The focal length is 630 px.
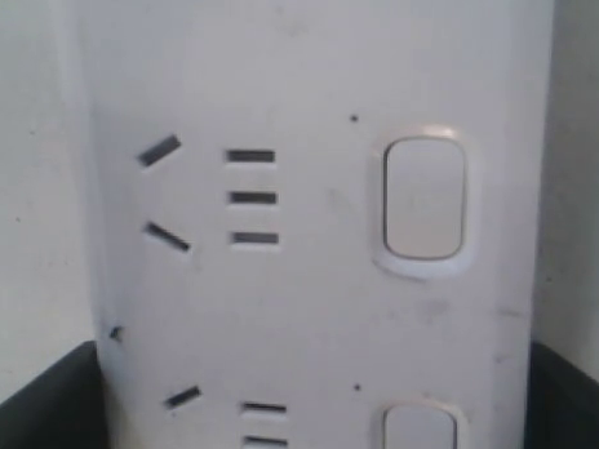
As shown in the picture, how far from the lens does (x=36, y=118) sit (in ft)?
0.39

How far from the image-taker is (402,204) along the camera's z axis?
78 millimetres

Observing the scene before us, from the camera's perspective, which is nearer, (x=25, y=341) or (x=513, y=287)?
(x=513, y=287)

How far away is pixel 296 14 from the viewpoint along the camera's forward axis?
0.07 meters

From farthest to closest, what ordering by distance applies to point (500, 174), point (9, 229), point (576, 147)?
point (9, 229)
point (576, 147)
point (500, 174)

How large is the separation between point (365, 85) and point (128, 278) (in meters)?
0.04

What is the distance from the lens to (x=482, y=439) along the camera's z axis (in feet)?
0.29

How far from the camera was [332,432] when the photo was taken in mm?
90

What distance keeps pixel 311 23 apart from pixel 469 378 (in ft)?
0.16

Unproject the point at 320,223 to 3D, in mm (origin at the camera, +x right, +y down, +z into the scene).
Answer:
(3, 0, 81)

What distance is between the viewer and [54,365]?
104mm

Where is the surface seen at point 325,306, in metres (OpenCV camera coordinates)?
(0.004, 0.011, 0.084)

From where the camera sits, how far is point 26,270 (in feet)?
0.42

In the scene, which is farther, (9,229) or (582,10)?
(9,229)

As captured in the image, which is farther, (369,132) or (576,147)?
(576,147)

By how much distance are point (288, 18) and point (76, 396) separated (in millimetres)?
66

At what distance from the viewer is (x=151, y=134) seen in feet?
0.27

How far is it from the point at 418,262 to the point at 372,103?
0.02 meters

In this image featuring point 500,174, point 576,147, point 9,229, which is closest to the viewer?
point 500,174

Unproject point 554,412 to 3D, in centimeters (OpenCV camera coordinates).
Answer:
(4.0, 3.0, 10.1)

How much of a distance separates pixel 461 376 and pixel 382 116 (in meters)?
0.04

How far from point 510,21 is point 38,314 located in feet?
0.35

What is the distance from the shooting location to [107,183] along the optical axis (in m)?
0.09
